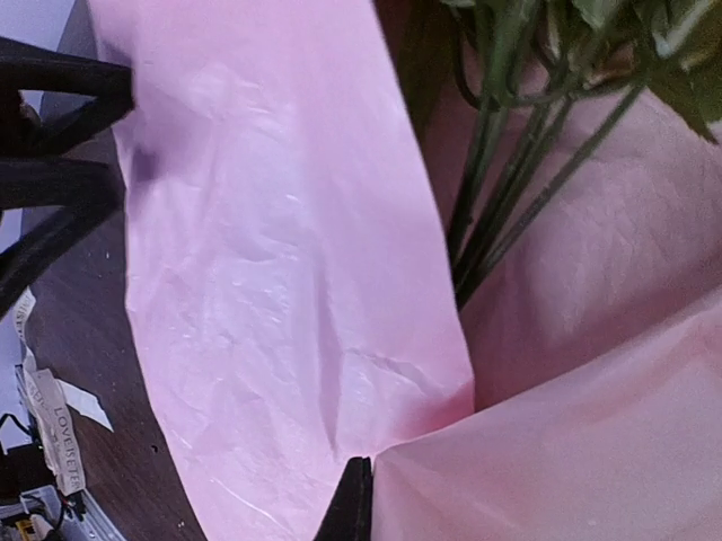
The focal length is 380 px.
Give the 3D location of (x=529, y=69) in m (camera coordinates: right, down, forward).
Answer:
(0.050, -0.061, 0.099)

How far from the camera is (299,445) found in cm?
13.9

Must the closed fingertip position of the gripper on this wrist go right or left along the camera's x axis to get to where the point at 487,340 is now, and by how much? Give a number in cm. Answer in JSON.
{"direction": "right", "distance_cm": 3.5}

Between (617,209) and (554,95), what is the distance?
3.8 cm

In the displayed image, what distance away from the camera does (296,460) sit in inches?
5.57

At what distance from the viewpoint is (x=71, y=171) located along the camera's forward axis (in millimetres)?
74

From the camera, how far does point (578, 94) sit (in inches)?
3.63

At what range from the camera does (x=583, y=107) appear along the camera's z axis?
0.093 m

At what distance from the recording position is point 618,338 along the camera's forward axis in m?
0.092

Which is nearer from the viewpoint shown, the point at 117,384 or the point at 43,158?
the point at 43,158

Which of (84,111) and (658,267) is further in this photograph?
(84,111)

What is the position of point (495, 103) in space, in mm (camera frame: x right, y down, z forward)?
(39, -50, 103)

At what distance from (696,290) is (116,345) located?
1.000 feet

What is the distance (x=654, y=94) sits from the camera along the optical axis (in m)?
0.082

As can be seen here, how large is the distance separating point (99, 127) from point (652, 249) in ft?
0.630

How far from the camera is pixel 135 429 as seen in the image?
21.6cm

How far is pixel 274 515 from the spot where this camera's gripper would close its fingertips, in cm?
9.3

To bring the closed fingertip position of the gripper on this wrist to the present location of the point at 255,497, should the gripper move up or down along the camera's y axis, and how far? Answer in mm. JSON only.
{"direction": "down", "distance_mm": 53}

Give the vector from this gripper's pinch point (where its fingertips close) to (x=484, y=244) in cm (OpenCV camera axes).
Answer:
(3.3, -6.2, 1.7)

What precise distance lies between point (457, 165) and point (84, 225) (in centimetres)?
11.2

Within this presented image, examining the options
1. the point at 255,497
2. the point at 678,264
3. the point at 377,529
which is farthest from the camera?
the point at 255,497

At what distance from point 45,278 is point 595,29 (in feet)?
1.585

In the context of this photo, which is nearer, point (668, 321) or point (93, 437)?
point (668, 321)

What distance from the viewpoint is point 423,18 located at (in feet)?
0.371

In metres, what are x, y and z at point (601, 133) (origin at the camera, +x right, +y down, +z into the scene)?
(0.068, -0.039, 0.092)

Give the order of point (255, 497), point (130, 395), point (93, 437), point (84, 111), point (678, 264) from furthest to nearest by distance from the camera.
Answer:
1. point (93, 437)
2. point (130, 395)
3. point (255, 497)
4. point (84, 111)
5. point (678, 264)
